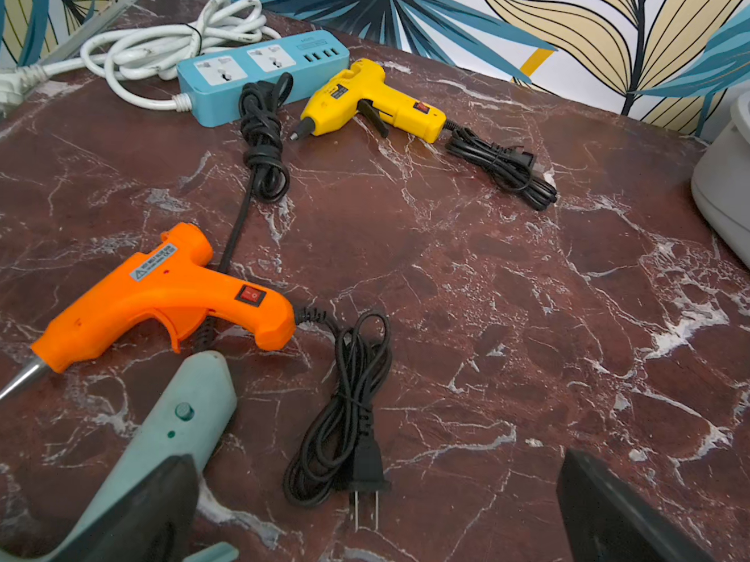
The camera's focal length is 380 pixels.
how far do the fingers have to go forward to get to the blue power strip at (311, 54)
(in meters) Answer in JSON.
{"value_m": 0.350}
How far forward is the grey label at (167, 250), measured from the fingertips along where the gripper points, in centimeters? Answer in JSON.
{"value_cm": 14.7}
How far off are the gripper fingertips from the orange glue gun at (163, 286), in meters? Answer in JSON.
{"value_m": 0.176}
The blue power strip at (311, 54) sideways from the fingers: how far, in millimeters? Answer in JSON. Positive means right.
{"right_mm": -63}
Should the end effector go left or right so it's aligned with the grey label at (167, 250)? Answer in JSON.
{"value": "left"}
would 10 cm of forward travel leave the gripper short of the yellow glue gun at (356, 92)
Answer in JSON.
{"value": true}
